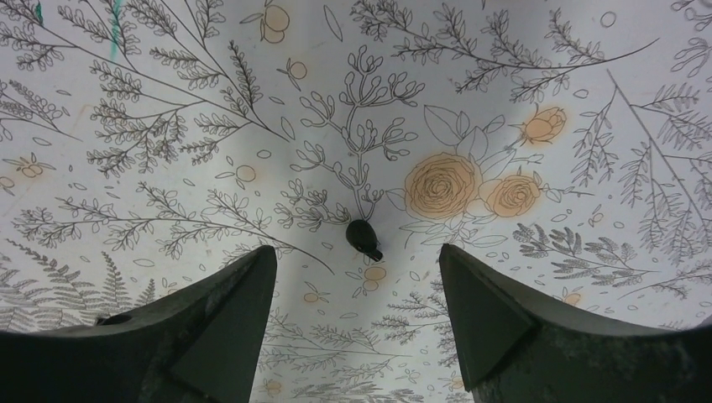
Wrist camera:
If you stretched a string from the black earbud at (363, 238) straight to the floral cloth at (168, 126), how long would it be? [m]
=> 0.105
Please tell me the depth of the floral cloth at (168, 126) as seen from the camera. [m]
=> 0.157
How far are the surface at (167, 39) and the surface at (684, 96) from each other? [m]
=> 0.230
Depth of the surface at (456, 208) from the viewer? [m]
=> 0.194
